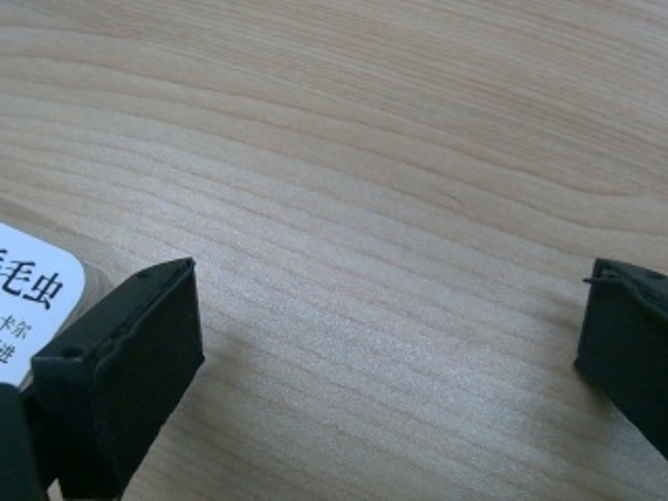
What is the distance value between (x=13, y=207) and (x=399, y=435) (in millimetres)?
118

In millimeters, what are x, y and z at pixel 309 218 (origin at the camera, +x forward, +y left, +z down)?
(117, 6, -8)

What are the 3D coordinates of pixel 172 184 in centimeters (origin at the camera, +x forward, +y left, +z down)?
(12.6, 4.4, -1.8)

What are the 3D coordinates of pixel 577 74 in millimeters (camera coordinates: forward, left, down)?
(129, -71, -52)

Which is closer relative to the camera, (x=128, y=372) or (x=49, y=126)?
(x=128, y=372)

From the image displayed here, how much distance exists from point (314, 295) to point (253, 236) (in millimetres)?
23

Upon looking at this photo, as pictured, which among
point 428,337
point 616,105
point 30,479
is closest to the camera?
point 30,479

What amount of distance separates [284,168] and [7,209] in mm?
77

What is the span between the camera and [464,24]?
0.465ft

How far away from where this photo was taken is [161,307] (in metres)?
0.074

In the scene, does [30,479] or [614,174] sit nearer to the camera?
[30,479]

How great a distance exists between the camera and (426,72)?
0.135m

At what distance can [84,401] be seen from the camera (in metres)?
0.058

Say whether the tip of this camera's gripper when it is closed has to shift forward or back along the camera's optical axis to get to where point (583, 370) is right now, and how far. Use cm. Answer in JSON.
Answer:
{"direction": "back", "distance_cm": 1.7}

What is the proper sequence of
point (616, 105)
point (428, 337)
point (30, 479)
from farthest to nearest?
point (616, 105)
point (428, 337)
point (30, 479)

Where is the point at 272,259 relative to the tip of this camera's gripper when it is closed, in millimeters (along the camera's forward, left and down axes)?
(1, 28, -4)

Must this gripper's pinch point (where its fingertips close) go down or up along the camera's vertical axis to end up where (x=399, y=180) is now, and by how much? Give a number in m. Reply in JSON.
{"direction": "up", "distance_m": 0.025}

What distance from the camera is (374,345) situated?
10.2 cm

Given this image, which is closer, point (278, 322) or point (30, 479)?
point (30, 479)

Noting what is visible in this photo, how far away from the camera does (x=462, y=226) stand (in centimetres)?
11.2

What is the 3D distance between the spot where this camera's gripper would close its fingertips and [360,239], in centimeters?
1.1

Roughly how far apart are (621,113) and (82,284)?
144 mm

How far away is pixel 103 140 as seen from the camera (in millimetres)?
134

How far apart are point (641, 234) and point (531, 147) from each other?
0.035m

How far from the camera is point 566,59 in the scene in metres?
0.132

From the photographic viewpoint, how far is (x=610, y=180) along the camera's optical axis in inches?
4.48

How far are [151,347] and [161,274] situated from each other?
1.5cm
